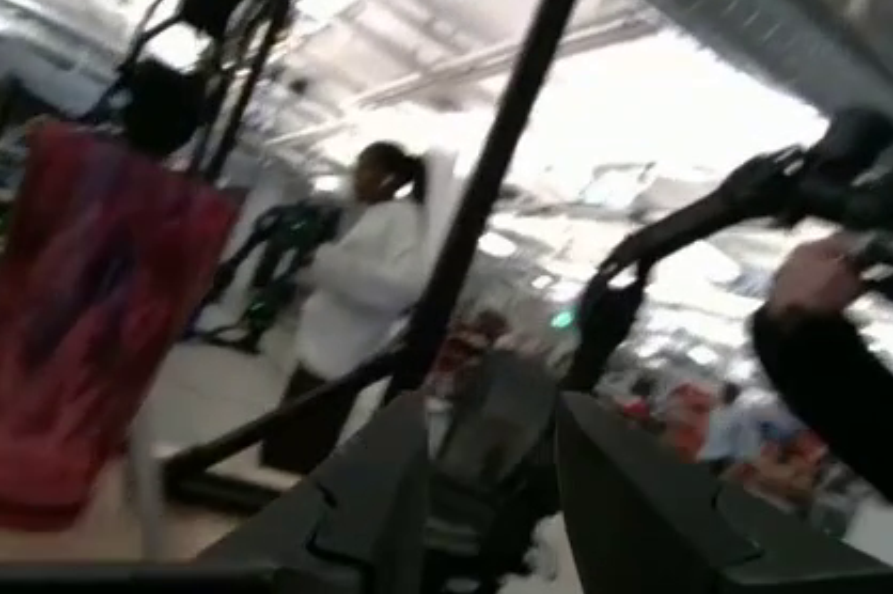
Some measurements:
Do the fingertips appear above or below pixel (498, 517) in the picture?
The fingertips appear above pixel (498, 517) in the picture.

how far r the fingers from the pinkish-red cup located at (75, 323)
About 22 cm straight-line.

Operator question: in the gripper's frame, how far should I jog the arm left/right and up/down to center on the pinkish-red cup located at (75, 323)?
You'd move 15 cm to the left and 4 cm down.

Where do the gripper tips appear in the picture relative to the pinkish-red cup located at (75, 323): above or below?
The gripper tips appear below the pinkish-red cup located at (75, 323) in the picture.

